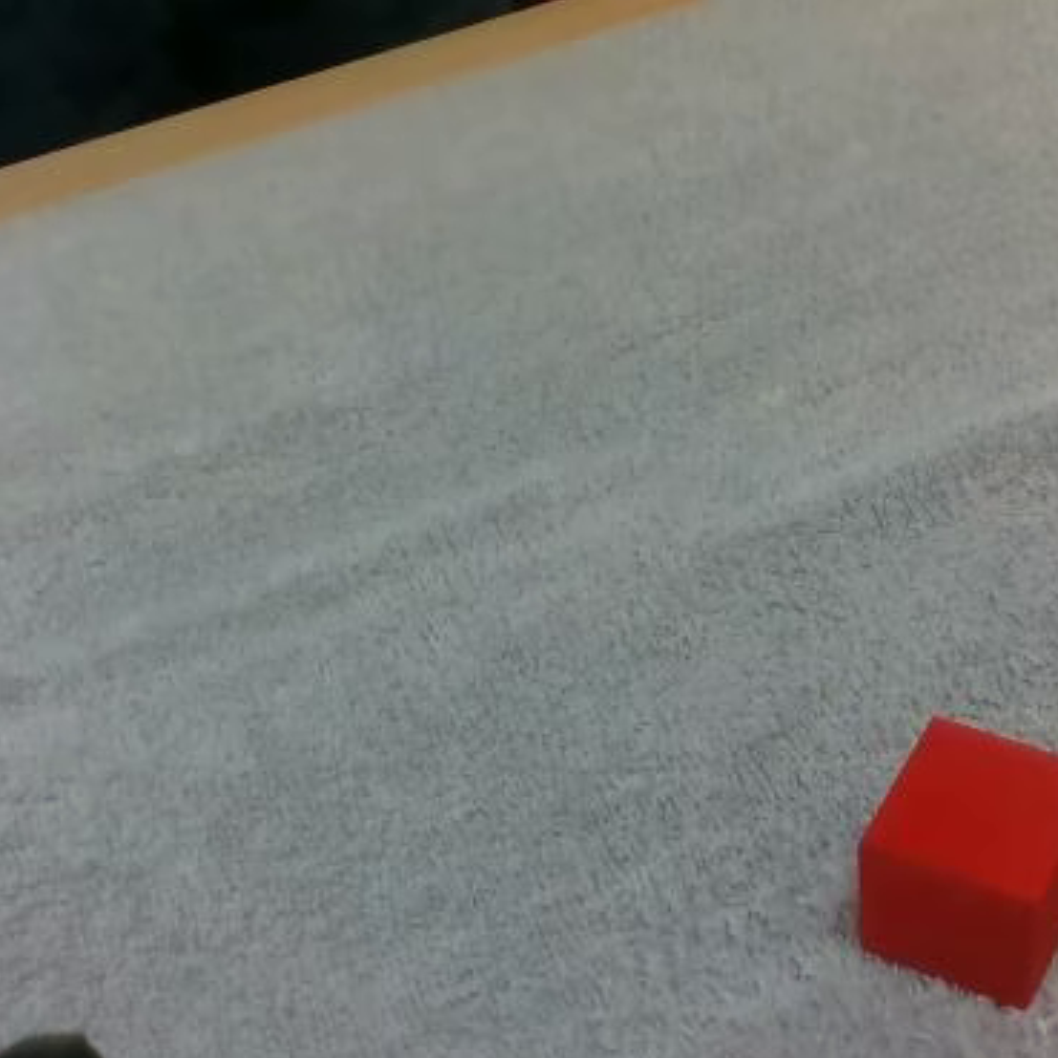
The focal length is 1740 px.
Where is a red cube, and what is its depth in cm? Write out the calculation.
Position in the image: (979, 858)
Edges: (929, 975), (1021, 740)
Apparent size = √((1021 - 929)² + (975 - 740)²) = 252 px
Actual size ≈ 5.3 cm
Depth = focal length × actual size / apparent size = 1740 × 5.3 / 252 = 36.6 cm
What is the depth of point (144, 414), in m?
0.55
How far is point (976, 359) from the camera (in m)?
0.53
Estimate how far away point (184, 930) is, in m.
0.40
